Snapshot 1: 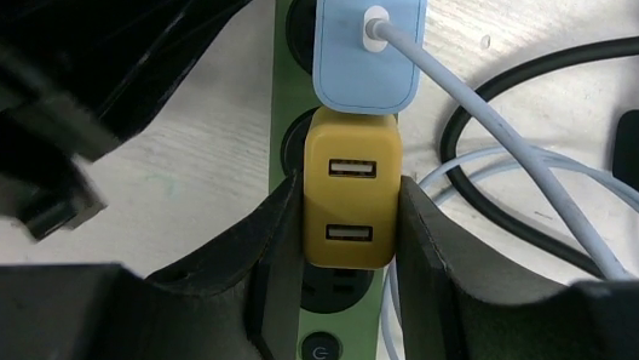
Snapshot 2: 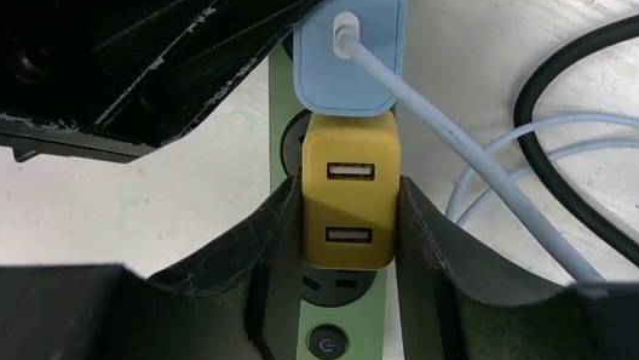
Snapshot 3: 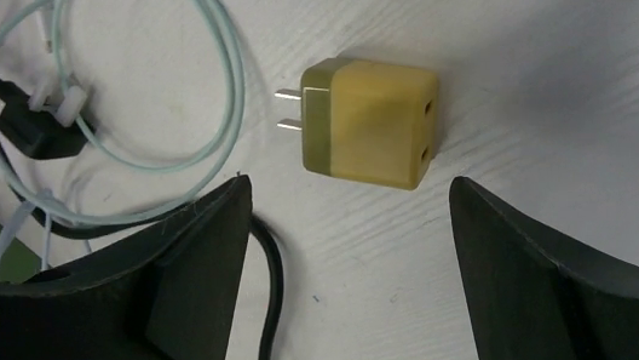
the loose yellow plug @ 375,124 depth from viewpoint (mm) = 160
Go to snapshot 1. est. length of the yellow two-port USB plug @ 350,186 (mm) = 43
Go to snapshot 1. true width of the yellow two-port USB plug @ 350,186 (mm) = 26
